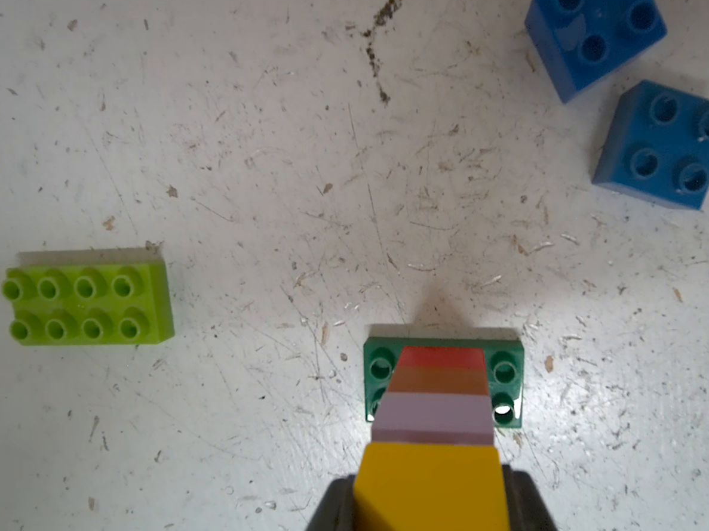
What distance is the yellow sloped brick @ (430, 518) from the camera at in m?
0.070 meters.

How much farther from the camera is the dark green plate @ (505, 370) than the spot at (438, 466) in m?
0.071 meters.

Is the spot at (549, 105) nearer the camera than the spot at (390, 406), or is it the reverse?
The spot at (390, 406).

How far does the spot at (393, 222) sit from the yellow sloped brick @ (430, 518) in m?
0.112 meters.

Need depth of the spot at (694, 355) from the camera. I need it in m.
0.141 meters.

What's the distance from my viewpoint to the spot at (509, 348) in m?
0.151 meters.

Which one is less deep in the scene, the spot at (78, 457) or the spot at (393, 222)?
The spot at (393, 222).

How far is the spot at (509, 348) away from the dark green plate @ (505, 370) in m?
0.008 meters.

